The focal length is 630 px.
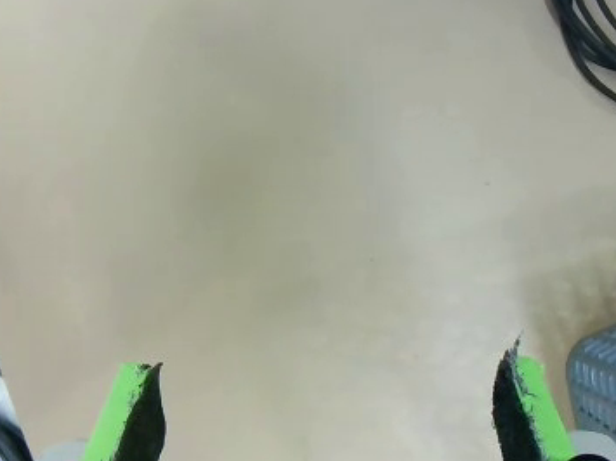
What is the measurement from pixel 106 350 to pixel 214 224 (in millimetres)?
93

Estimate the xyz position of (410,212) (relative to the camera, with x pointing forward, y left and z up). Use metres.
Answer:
(0.327, -0.054, 0.009)

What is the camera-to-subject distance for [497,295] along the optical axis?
0.325 meters

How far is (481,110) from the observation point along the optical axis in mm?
326

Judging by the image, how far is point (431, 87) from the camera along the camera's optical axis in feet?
1.073

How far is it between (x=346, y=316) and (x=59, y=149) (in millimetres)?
183

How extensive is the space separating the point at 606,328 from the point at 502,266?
0.242 feet

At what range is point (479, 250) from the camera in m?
0.326

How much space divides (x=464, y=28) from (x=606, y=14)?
88 mm

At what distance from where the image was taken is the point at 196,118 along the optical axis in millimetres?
330

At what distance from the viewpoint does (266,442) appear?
1.075ft

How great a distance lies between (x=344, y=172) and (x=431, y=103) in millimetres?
60

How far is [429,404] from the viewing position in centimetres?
32.6

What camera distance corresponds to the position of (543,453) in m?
0.096

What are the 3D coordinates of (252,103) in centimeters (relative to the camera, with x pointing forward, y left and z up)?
(32.9, 3.0, 6.8)

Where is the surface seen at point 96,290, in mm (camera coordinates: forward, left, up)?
(331, 116, -34)

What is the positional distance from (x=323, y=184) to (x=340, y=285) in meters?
0.054

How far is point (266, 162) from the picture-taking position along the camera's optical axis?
32.9 centimetres
